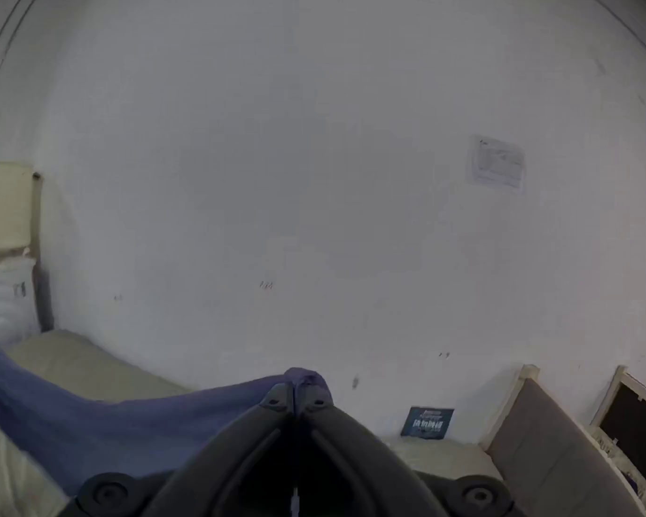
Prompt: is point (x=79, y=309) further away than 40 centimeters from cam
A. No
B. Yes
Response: B. Yes

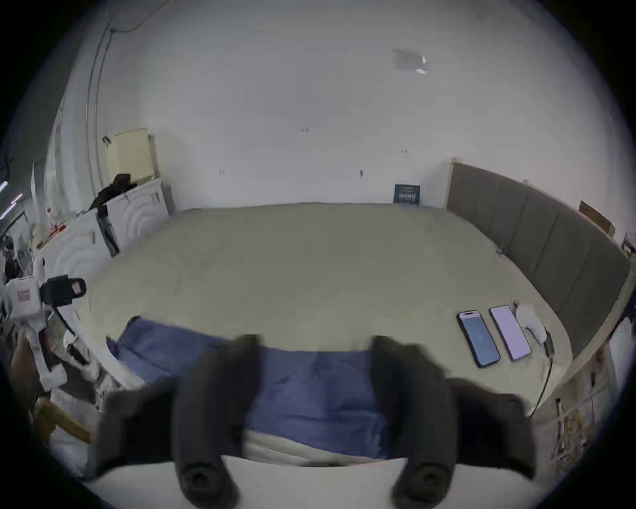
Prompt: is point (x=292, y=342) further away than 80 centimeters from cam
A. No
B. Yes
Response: A. No

